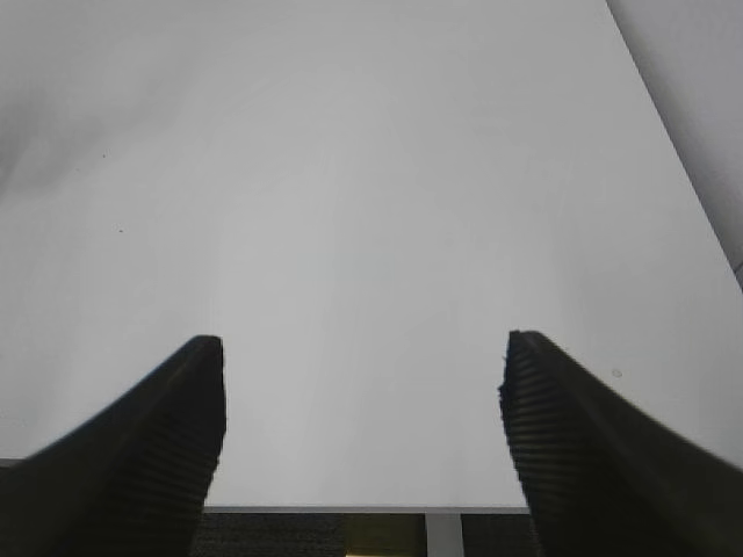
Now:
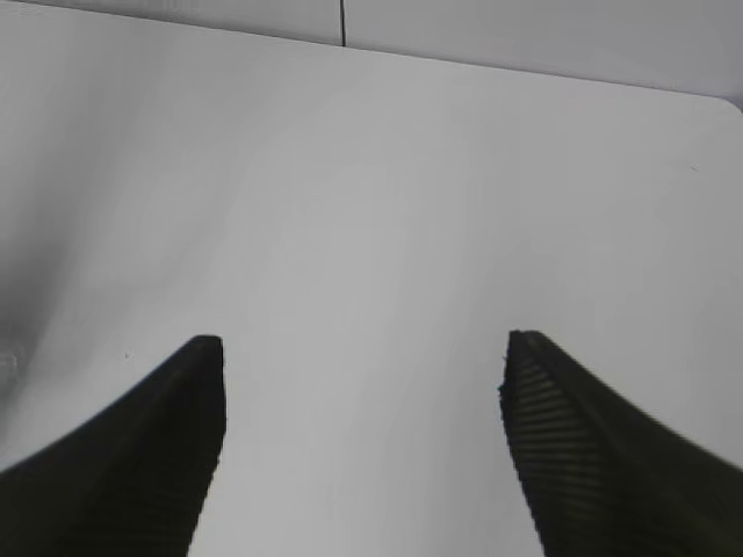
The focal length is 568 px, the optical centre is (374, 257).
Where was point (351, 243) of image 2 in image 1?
[313, 77]
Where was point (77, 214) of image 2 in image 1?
[64, 68]
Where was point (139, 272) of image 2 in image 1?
[127, 102]
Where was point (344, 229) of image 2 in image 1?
[305, 69]
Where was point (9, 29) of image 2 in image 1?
out of view
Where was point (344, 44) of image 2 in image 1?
out of view
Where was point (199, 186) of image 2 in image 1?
[174, 48]
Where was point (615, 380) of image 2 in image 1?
[543, 145]
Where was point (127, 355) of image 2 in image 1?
[123, 155]
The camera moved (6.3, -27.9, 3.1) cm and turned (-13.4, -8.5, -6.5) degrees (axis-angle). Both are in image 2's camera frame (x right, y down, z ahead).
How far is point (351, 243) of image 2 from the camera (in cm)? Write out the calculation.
In image 1: (313, 77)
Lens distortion: small
Corrected for the turn = (313, 77) rotated by (13.4, 8.5, 6.5) degrees = (427, -85)
Shift in y = -85 - 243 = -328 px
Pixels from centre = -85 - 257 = -342 px
Depth = (focal length × move down - pixels from centre × move ahead) / shift = (568 × (-27.9) - (-342) × 3.1) / (-328) = (-15847.2 - (-1060.2)) / (-328) = -14787 / (-328) = 45.1 cm
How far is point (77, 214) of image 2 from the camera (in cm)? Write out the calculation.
In image 1: (64, 68)
Lens distortion: small
Corrected for the turn = (64, 68) rotated by (13.4, 8.5, 6.5) degrees = (168, -108)
Shift in y = -108 - 214 = -322 px
Pixels from centre = -108 - 257 = -365 px
Depth = (focal length × move down - pixels from centre × move ahead) / shift = (568 × (-27.9) - (-365) × 3.1) / (-322) = (-15847.2 - (-1131.5)) / (-322) = -14715.7 / (-322) = 45.7 cm
